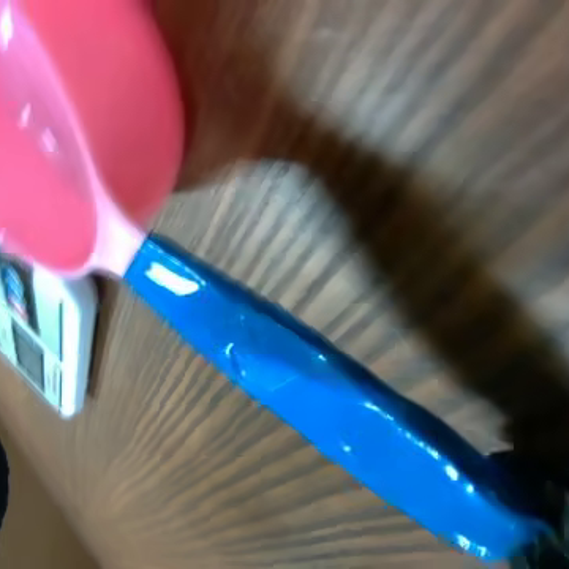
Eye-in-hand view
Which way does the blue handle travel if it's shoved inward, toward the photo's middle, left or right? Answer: Left.
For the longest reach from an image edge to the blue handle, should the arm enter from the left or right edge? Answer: Left.
